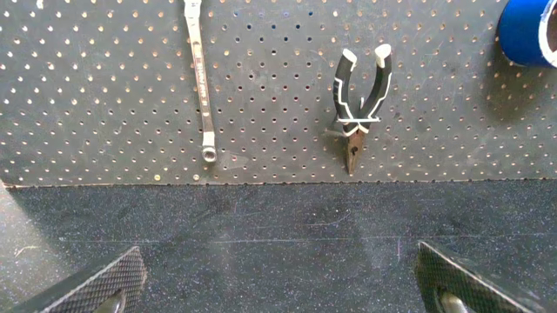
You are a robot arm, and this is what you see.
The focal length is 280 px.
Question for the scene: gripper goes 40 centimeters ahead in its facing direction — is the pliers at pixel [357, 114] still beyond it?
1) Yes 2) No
2)

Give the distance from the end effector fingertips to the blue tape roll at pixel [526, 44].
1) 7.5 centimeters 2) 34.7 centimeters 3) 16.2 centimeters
2)

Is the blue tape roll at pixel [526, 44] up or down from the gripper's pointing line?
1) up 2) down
1)

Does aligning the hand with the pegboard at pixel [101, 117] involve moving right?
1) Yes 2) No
2)

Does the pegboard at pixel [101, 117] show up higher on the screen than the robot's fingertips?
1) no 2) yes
2)

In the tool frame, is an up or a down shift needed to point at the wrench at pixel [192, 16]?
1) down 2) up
2)

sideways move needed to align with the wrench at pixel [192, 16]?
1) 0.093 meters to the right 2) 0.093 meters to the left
2)

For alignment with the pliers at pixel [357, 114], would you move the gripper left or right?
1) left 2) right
2)

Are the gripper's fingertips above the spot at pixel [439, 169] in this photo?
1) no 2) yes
1)

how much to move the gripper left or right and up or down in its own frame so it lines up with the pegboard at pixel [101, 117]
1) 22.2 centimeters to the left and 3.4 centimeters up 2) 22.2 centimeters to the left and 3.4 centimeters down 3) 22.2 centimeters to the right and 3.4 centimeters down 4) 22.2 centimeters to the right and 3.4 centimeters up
2)

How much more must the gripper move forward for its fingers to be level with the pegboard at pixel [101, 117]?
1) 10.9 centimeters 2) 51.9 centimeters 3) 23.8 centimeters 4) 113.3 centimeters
3)

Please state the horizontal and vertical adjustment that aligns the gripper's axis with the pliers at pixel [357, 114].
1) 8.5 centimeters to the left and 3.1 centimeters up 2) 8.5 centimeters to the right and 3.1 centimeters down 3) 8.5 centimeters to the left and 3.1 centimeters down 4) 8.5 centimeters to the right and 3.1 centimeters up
2)

